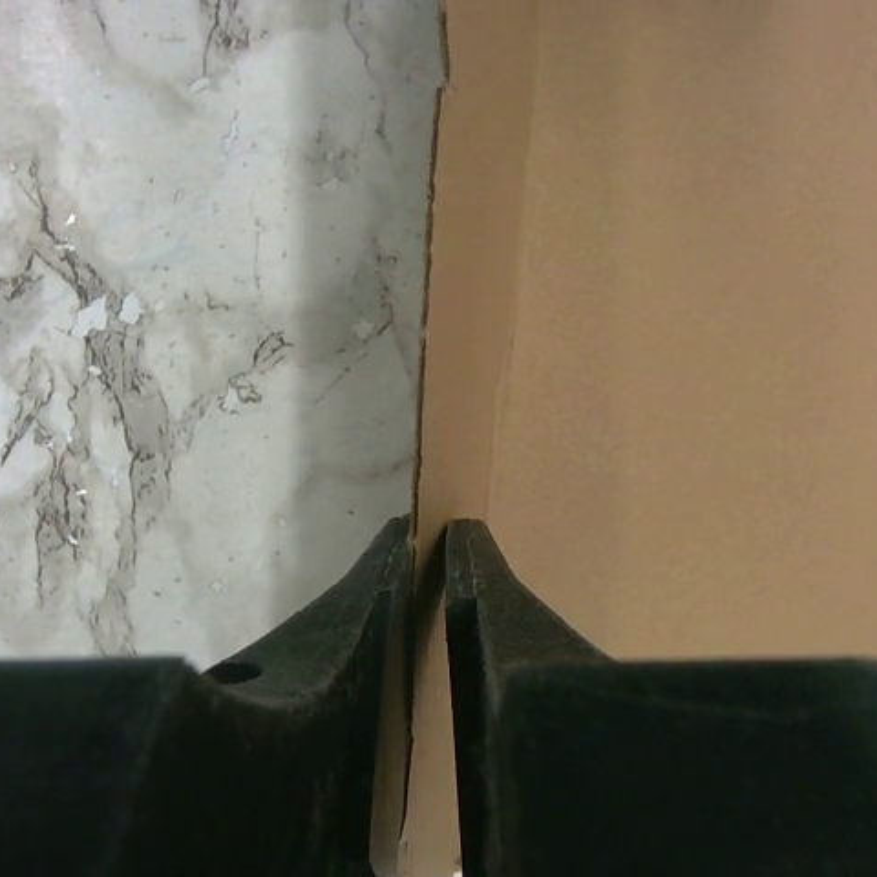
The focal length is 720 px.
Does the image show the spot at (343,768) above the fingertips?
No.
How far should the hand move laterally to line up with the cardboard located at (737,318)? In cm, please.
Maybe 8.4 centimetres right.
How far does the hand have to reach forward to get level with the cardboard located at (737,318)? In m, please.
About 0.072 metres, forward only.
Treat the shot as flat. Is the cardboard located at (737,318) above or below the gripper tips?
The cardboard located at (737,318) appears above the gripper tips in the shot.
